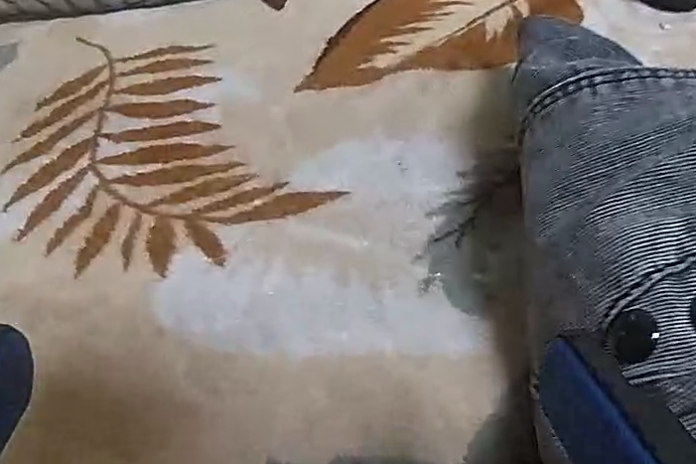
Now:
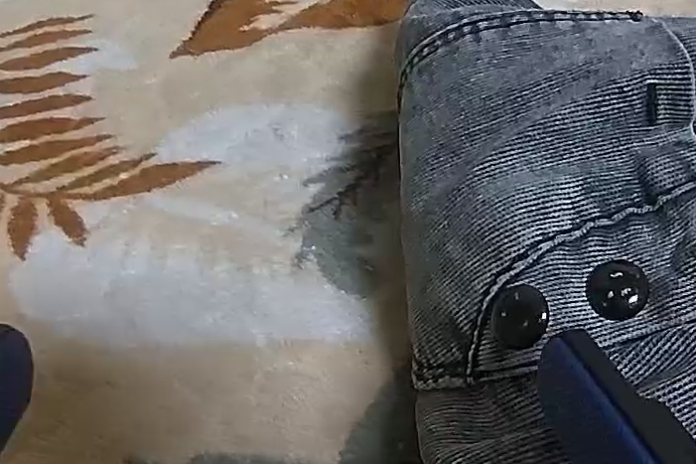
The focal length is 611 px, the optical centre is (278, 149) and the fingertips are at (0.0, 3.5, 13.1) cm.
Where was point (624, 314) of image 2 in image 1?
out of view
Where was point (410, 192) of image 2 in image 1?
[535, 226]
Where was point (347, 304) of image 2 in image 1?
[468, 324]
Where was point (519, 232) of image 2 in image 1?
[635, 264]
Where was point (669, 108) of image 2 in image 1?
out of view
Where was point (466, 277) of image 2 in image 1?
[588, 302]
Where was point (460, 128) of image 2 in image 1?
[581, 172]
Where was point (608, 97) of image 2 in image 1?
out of view
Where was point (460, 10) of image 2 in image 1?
[575, 64]
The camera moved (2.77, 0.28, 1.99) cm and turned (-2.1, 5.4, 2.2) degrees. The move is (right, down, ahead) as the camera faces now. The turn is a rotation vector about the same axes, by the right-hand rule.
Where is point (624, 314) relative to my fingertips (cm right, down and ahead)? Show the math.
Match in image 1: out of view, so can't triangulate
Depth ≈ 11.5 cm
Right of the camera ≈ 7.6 cm
Down from the camera ≈ 3.6 cm
From the fingertips = (right, down, depth) − fingertips = (7.6, 3.6, 11.5) − (0.0, 3.5, 13.1) = (7.6, 0.1, -1.6) cm
Between the fingers? no
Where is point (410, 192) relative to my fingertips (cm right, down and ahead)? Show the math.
Match in image 1: (535, 226)
Lens distortion: too large to triangulate
Depth ≈ 17.3 cm
Right of the camera = (x − centre x) × depth / focal length = (410 − 278) × 17.3 / 611 = 3.7 cm
Down from the camera = (y − centre y) × depth / focal length = (192 − 149) × 17.3 / 611 = 1.2 cm
From the fingertips = (right, down, depth) − fingertips = (3.7, 1.2, 17.3) − (0.0, 3.5, 13.1) = (3.7, -2.3, 4.2) cm
Between the fingers? no
